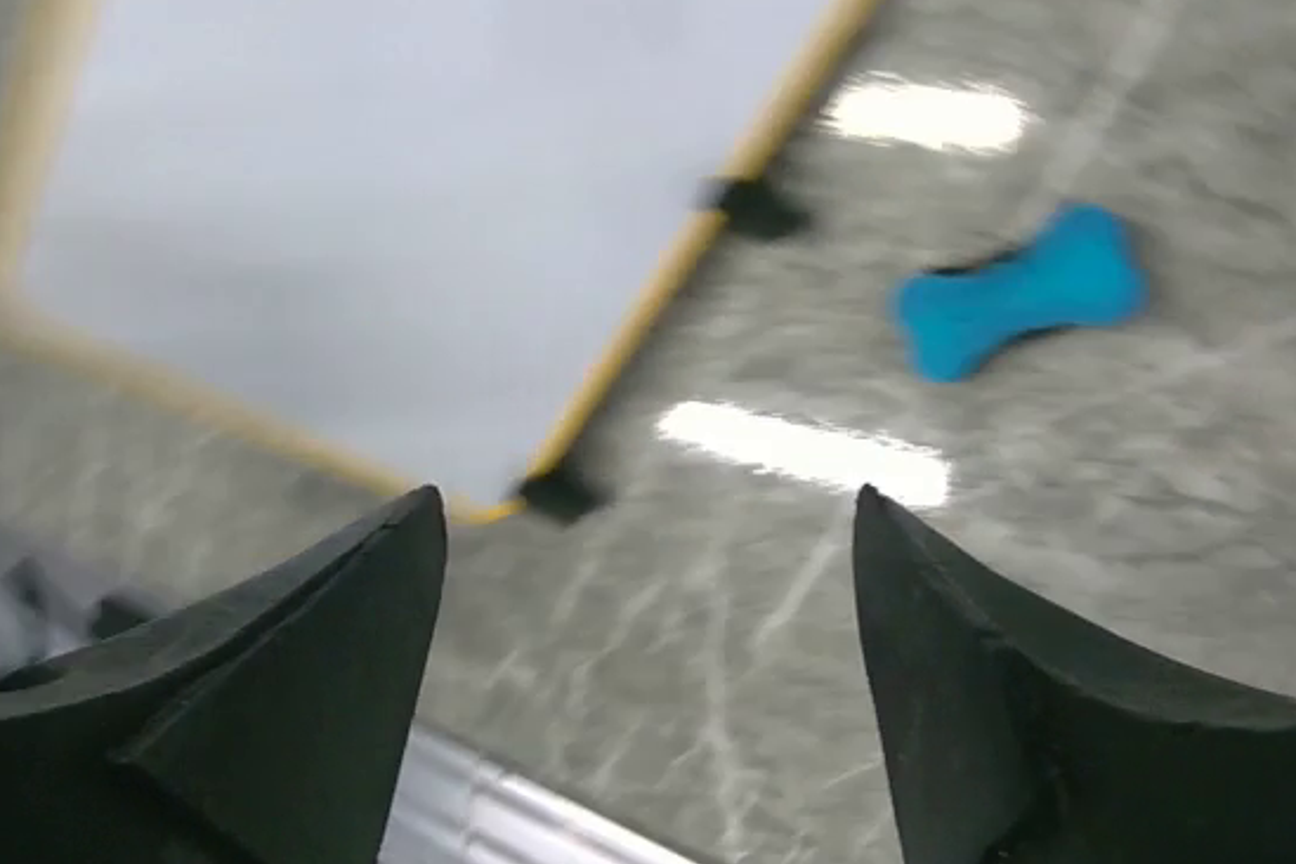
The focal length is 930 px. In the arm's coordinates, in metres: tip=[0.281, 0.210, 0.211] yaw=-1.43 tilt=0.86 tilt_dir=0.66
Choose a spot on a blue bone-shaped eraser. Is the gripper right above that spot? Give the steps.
Blue bone-shaped eraser: at (1075, 277)
Spot straight below the gripper: (941, 376)
Error right in the image ~ 0.039 m
Error up in the image ~ 0.033 m
Image right, in the arm's axes = (cos(yaw), sin(yaw)) = (cos(-1.43), sin(-1.43)) = (0.140, -0.990)
Image up, in the arm's axes = (-sin(yaw), cos(yaw)) = (0.990, 0.140)
Move = error right * image right + error up * image up = 0.039 * (0.140, -0.990) + 0.033 * (0.990, 0.140) = (0.038, -0.034) m
Target = tip + move = (0.281, 0.210) + (0.038, -0.034) = (0.319, 0.176) m
Distance to move = sqrt(0.038**2 + (-0.034)**2) = 0.051 m
Lined up (within 0.02 m)? 0.051 >= 0.02, so no
